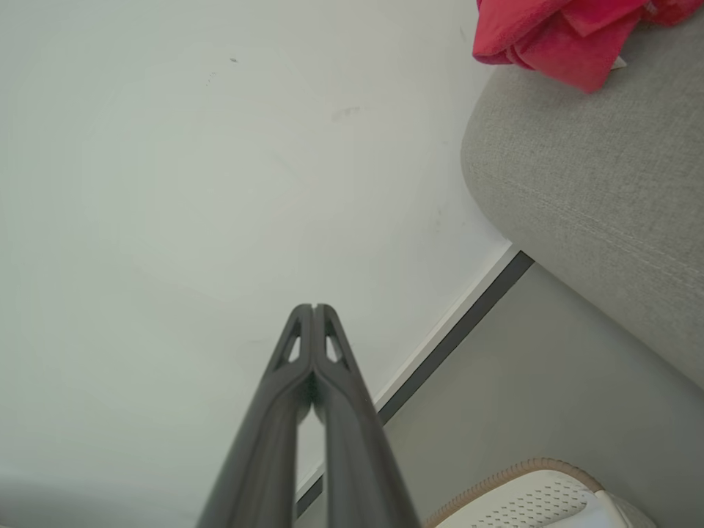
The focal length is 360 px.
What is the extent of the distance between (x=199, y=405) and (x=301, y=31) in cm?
69.3

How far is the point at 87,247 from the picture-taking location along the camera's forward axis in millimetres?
536

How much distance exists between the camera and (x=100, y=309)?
584 millimetres

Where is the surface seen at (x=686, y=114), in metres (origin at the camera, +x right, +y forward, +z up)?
(0.172, 0.197, 0.077)

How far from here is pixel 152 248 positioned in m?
0.557

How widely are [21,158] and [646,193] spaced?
696 millimetres

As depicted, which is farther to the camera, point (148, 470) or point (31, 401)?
point (148, 470)

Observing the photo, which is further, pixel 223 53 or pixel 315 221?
pixel 315 221

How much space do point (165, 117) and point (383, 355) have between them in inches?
22.26

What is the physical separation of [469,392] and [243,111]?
61.6cm

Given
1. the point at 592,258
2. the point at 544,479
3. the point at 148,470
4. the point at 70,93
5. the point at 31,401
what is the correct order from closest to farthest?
the point at 592,258 → the point at 544,479 → the point at 70,93 → the point at 31,401 → the point at 148,470

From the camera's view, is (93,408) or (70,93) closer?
(70,93)

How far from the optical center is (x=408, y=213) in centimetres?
60.8

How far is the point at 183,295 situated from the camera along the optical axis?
0.600m

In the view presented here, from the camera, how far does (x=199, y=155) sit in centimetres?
51.3

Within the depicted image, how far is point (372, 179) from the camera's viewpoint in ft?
1.883

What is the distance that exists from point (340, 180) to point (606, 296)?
391 mm

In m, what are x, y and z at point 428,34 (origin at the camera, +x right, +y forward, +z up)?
(0.100, 0.504, 0.305)

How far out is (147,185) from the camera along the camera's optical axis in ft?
1.692

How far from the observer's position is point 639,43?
9.14 inches

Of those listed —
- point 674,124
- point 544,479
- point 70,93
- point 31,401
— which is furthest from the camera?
point 31,401

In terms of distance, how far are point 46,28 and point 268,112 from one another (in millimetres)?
291

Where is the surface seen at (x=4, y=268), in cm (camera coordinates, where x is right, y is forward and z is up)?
(-57.5, 52.4, -0.5)
